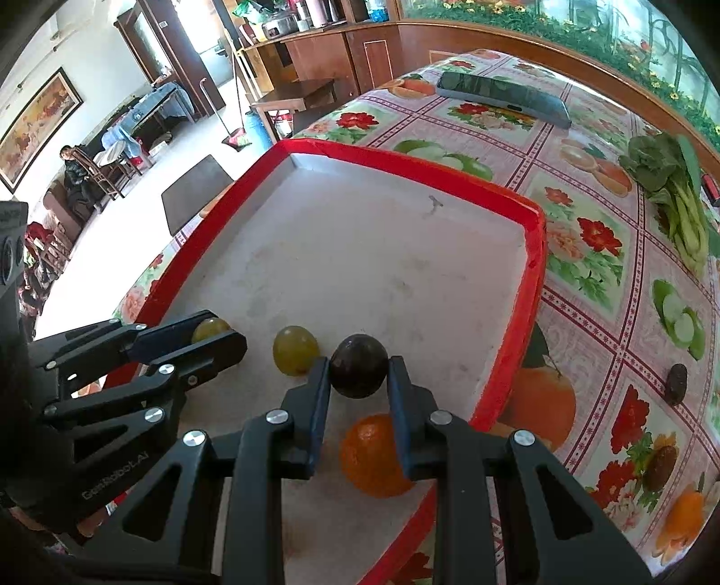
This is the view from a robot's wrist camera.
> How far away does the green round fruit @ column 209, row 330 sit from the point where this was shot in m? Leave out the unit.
0.133
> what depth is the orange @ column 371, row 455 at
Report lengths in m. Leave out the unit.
0.091
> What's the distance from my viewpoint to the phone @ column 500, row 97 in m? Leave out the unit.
0.221
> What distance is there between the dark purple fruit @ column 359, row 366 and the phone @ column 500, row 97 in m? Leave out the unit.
0.320
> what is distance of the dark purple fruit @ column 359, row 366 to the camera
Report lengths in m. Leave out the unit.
0.111
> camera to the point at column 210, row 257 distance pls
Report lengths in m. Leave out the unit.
0.182
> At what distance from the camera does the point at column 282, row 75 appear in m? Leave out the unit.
1.420
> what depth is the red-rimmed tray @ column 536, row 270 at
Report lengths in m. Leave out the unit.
0.115
